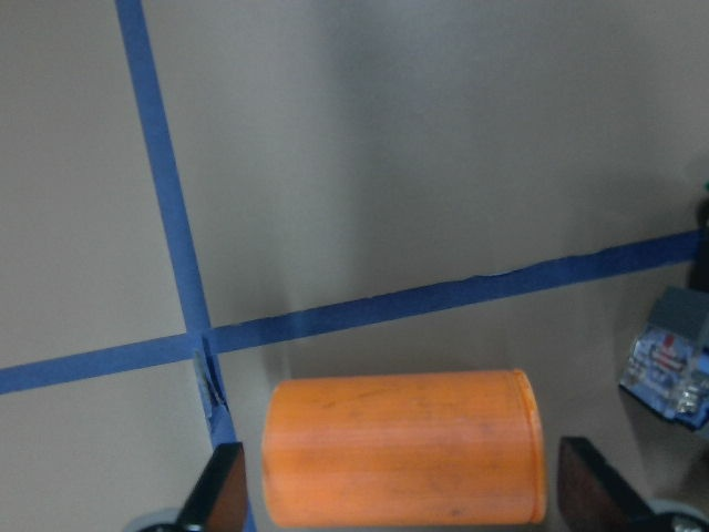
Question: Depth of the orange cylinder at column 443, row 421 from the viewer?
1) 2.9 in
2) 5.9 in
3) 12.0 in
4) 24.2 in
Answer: 2

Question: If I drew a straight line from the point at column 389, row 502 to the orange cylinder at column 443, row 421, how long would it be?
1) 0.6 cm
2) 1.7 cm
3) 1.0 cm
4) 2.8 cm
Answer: 4

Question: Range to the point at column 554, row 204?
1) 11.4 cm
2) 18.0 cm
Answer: 2

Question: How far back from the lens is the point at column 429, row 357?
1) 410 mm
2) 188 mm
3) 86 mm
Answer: 2

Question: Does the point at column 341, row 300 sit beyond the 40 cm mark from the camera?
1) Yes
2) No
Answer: 2

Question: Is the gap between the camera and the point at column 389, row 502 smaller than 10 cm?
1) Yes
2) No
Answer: 2

